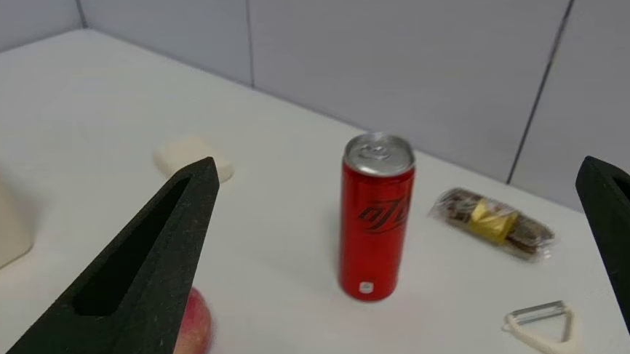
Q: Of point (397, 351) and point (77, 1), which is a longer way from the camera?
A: point (77, 1)
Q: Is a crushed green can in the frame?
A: no
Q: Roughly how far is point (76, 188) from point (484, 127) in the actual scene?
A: 47.3 centimeters
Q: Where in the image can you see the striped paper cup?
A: striped paper cup not found
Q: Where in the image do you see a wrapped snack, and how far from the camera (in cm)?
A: (493, 222), 47.2 centimeters
